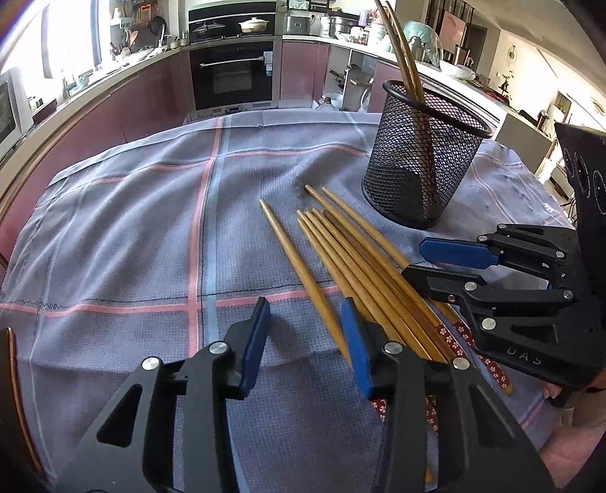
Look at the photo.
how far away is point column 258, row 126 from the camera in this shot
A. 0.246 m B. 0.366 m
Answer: A
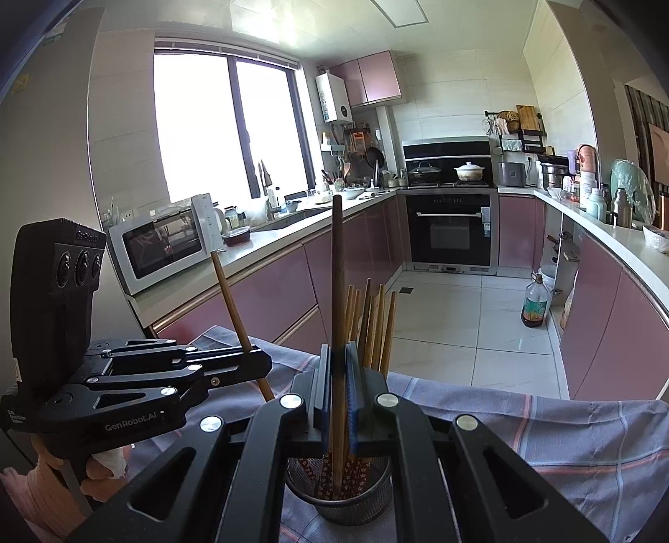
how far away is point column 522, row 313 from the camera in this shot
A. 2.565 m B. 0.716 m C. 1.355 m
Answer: C
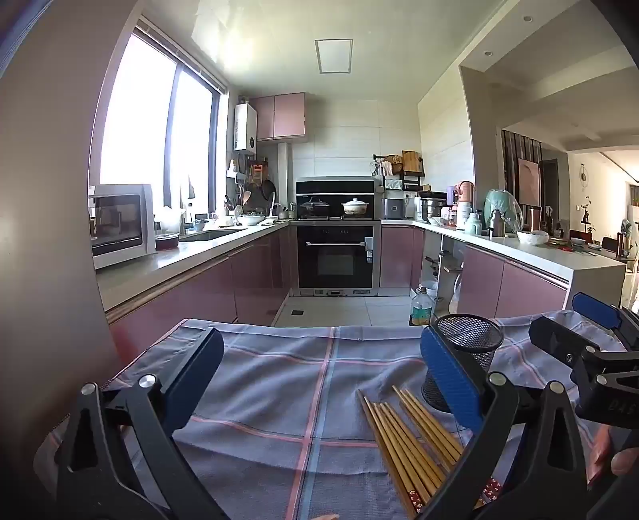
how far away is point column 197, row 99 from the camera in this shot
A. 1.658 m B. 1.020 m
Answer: A
